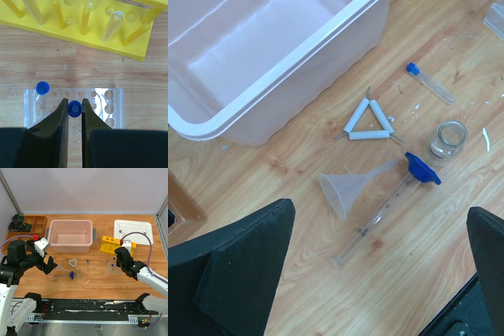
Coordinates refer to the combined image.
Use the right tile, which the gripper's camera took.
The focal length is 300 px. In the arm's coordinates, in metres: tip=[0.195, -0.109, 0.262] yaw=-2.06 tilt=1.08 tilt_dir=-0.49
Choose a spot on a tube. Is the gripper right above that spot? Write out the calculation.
Tube: pixel (375, 223)
Spot straight below the gripper: (381, 225)
Gap right in the image ≈ -0.008 m
Gap up in the image ≈ 0.002 m
Image right, in the arm's axes = (cos(yaw), sin(yaw)) = (cos(-2.06), sin(-2.06)) = (-0.470, -0.883)
Image up, in the arm's axes = (-sin(yaw), cos(yaw)) = (0.883, -0.470)
Move = gap right * image right + gap up * image up = -0.008 * (-0.470, -0.883) + 0.002 * (0.883, -0.470) = (0.006, 0.006) m
Goal = tip + move = (0.195, -0.109) + (0.006, 0.006) = (0.201, -0.103) m
Distance to move = sqrt(0.006^2 + 0.006^2) = 0.008 m
Lined up (within 0.02 m)? 0.008 < 0.02, so yes
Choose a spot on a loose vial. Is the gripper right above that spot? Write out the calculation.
Loose vial: pixel (430, 83)
Spot straight below the gripper: (381, 225)
Gap right in the image ≈ 0.068 m
Gap up in the image ≈ 0.200 m
Image right, in the arm's axes = (cos(yaw), sin(yaw)) = (cos(-2.06), sin(-2.06)) = (-0.470, -0.883)
Image up, in the arm's axes = (-sin(yaw), cos(yaw)) = (0.883, -0.470)
Move = gap right * image right + gap up * image up = 0.068 * (-0.470, -0.883) + 0.200 * (0.883, -0.470) = (0.145, -0.154) m
Goal = tip + move = (0.195, -0.109) + (0.145, -0.154) = (0.340, -0.263) m
Distance to move = sqrt(0.145^2 + (-0.154)^2) = 0.212 m
Lined up (within 0.02 m)? 0.212 >= 0.02, so no
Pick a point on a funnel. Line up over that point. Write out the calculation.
Funnel: pixel (338, 192)
Spot straight below the gripper: (381, 225)
Gap right in the image ≈ -0.051 m
Gap up in the image ≈ 0.035 m
Image right, in the arm's axes = (cos(yaw), sin(yaw)) = (cos(-2.06), sin(-2.06)) = (-0.470, -0.883)
Image up, in the arm's axes = (-sin(yaw), cos(yaw)) = (0.883, -0.470)
Move = gap right * image right + gap up * image up = -0.051 * (-0.470, -0.883) + 0.035 * (0.883, -0.470) = (0.055, 0.029) m
Goal = tip + move = (0.195, -0.109) + (0.055, 0.029) = (0.250, -0.080) m
Distance to move = sqrt(0.055^2 + 0.029^2) = 0.062 m
Already lined up (within 0.02 m)? 0.062 >= 0.02, so no
